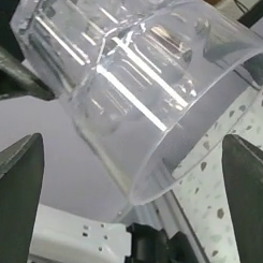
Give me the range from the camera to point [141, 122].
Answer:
It's 0.136 m away.
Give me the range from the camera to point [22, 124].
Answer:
It's 0.790 m away.
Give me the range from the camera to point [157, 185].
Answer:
It's 0.157 m away.
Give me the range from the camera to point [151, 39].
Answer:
It's 0.137 m away.
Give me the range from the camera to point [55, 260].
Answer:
It's 0.550 m away.
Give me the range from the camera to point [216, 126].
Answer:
It's 0.164 m away.
